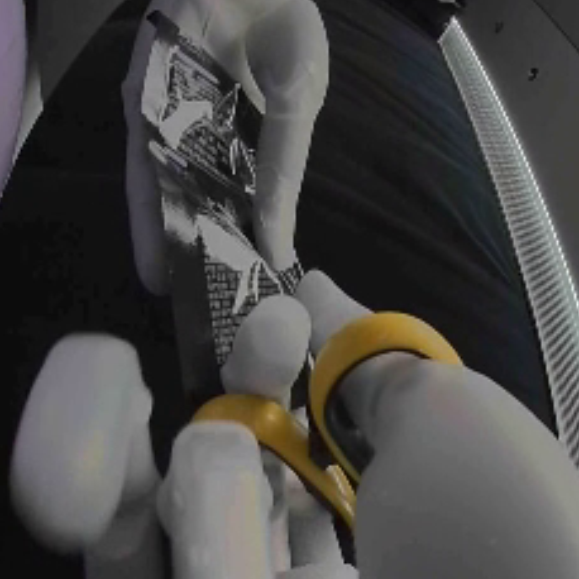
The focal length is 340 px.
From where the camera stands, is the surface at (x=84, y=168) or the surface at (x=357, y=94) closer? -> the surface at (x=84, y=168)
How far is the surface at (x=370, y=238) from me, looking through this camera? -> about 1.01 metres
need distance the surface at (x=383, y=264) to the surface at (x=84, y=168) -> about 0.80 metres
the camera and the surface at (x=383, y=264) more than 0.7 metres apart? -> yep
